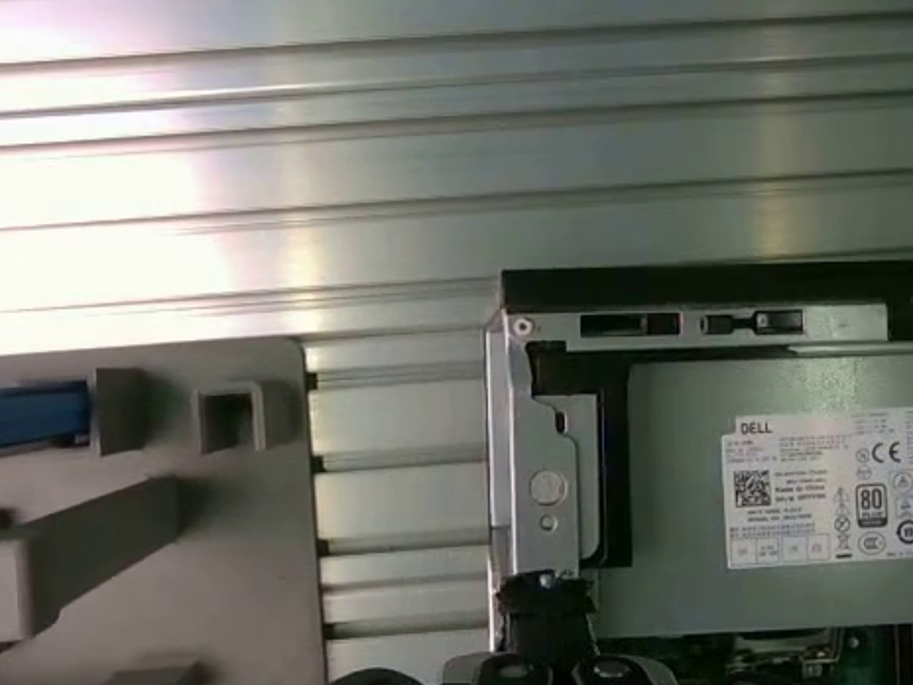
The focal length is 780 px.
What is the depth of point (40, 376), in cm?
36.4
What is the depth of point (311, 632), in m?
0.363
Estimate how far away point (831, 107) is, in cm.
38.2
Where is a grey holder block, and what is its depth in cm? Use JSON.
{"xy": [6, 581], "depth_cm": 22.2}
